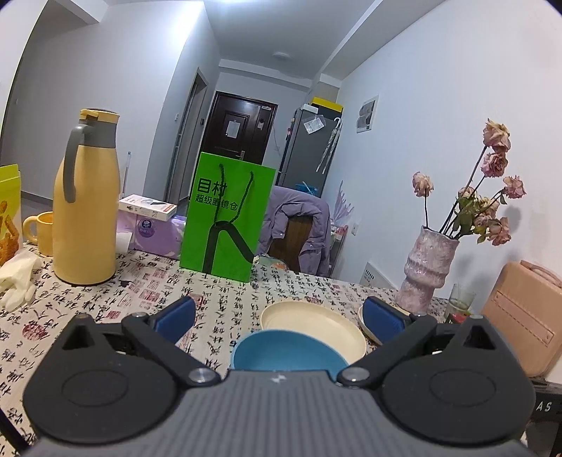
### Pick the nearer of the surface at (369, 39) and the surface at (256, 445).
surface at (256, 445)

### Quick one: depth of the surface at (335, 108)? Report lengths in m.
3.04

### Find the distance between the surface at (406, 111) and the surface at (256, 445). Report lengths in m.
1.97

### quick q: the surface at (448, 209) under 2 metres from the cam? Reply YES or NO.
YES

